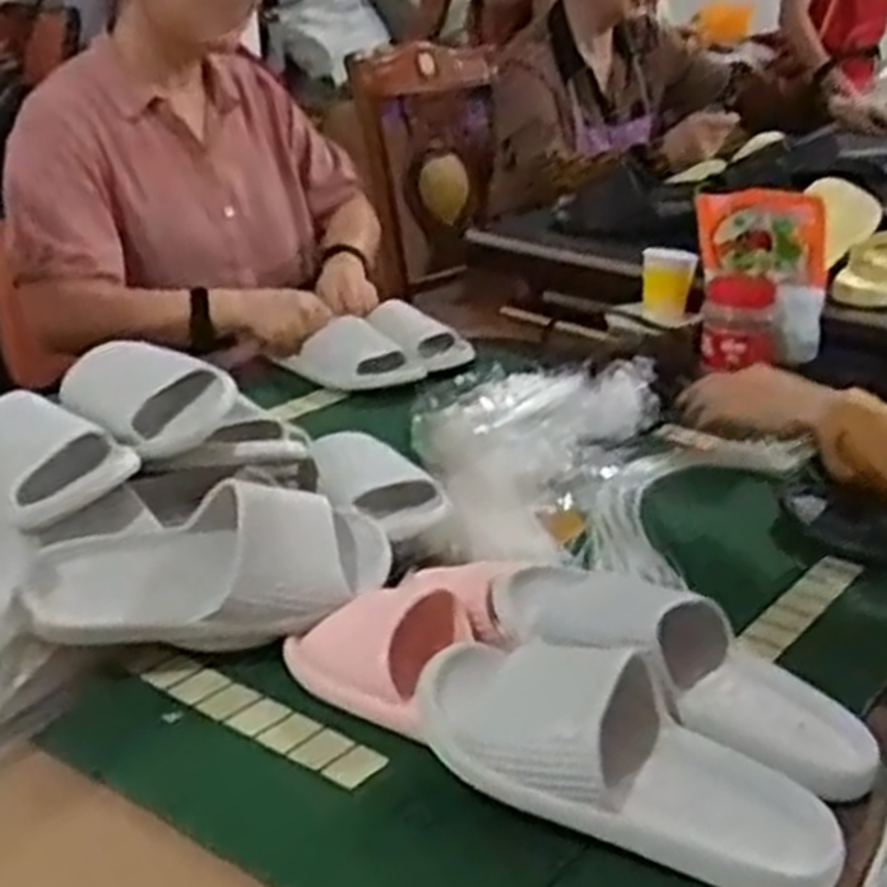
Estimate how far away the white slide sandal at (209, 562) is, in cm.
86.7
